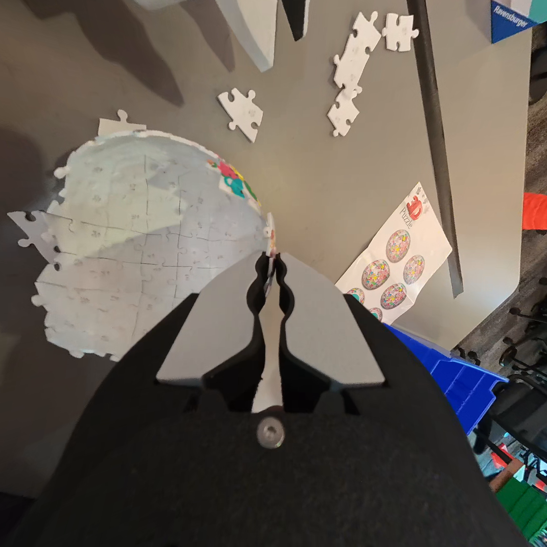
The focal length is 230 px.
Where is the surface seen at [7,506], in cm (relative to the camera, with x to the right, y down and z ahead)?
(-24.9, 21.9, 21.5)

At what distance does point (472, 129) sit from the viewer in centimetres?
29.2

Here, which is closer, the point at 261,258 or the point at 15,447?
the point at 261,258

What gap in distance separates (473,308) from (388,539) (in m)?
0.561

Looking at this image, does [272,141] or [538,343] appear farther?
[538,343]

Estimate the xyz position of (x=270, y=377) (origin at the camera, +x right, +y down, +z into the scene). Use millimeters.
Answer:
(-4, 138, 305)

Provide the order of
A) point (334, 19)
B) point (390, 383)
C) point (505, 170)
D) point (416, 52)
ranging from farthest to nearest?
point (505, 170)
point (416, 52)
point (334, 19)
point (390, 383)

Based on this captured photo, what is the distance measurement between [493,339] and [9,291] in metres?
3.097

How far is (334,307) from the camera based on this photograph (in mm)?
88

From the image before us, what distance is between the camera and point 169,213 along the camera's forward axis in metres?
0.175

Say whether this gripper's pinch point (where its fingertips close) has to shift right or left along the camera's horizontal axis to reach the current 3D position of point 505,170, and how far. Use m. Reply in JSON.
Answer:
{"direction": "right", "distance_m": 0.350}

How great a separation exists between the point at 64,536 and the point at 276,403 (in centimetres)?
32.5

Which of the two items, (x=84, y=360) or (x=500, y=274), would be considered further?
(x=500, y=274)

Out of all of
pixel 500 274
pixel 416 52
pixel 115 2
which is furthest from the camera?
pixel 500 274

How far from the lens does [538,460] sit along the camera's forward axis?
11.287 feet

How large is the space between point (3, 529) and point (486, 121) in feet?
2.206

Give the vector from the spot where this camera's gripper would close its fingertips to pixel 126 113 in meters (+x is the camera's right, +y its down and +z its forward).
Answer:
(-0.103, -0.102, 0.018)

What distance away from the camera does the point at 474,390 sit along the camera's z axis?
38.4cm

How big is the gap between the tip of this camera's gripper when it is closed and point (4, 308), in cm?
20.8

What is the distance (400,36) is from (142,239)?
0.298 metres

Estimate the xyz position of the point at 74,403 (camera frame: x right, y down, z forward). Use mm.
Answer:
(-188, 124, 218)

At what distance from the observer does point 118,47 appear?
15.0cm

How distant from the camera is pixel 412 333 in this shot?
0.398m

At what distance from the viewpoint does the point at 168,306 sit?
183 millimetres

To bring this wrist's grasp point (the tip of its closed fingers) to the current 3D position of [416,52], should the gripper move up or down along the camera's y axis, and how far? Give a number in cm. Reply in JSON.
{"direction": "up", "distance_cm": 21.1}

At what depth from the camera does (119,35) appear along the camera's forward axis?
0.149 metres

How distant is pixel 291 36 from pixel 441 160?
0.230 metres
